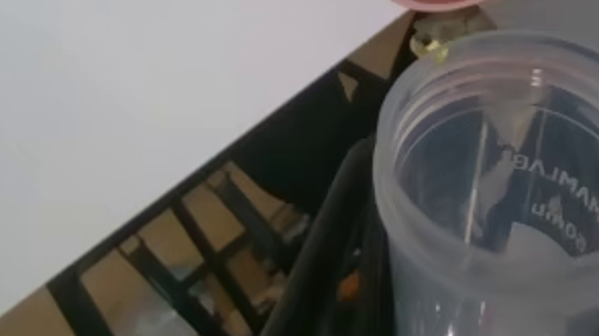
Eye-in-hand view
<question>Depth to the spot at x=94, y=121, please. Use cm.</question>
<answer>30.4 cm</answer>
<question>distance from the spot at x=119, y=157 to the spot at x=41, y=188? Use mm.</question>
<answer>35 mm</answer>
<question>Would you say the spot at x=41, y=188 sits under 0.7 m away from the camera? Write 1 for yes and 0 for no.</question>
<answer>1</answer>
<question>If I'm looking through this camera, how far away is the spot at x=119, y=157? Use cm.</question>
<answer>33.4 cm</answer>
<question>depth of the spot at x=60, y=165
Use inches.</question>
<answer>12.4 in</answer>
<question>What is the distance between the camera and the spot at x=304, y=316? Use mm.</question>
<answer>86 mm</answer>
